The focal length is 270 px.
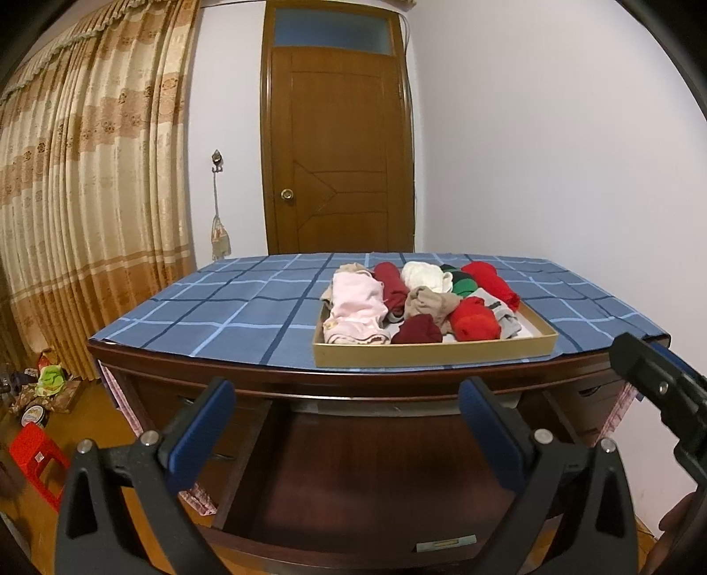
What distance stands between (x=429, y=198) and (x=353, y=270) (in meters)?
1.343

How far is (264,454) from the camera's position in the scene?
0.294m

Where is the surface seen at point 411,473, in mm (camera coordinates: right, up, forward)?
(88, -230, 307)

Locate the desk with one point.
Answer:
(309, 376)

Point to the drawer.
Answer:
[354, 478]

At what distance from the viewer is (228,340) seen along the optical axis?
0.351 meters

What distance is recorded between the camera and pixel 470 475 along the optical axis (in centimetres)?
28.6

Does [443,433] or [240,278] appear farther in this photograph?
[240,278]

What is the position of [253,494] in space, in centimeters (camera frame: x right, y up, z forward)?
(-10.8, -22.3, 24.4)

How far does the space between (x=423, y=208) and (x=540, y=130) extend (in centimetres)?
99.5

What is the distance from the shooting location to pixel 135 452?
0.052 meters

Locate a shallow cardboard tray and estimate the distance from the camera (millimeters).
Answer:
(433, 349), 273 millimeters

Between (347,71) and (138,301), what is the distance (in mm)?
1794

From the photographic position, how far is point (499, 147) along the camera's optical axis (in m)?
0.860

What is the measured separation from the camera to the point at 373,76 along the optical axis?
120.8cm

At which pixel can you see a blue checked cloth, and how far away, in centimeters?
[221,309], 45.1 centimeters

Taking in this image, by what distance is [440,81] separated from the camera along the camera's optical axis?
1.058 metres

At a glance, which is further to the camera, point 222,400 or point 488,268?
point 488,268

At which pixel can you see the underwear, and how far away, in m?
(420,300), 0.312 m

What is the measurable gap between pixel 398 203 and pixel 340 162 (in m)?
0.441

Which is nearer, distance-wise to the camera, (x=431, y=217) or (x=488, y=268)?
(x=488, y=268)

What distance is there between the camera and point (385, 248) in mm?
1643
